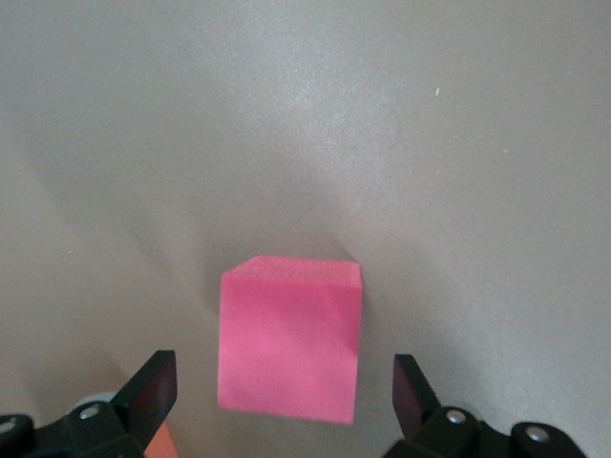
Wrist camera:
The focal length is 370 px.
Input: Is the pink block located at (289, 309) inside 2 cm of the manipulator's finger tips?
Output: No
